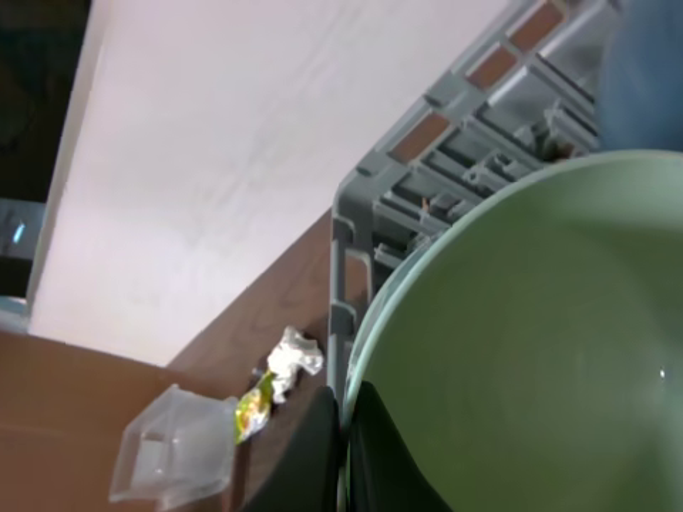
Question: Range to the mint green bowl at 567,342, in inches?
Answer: Roughly 5.4 in from the viewpoint.

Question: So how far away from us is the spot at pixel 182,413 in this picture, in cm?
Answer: About 67.3 cm.

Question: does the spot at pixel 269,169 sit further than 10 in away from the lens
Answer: Yes

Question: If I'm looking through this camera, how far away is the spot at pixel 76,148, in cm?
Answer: About 63.7 cm from the camera.

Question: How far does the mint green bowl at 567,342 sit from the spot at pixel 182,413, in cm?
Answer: About 64.8 cm, straight-line.

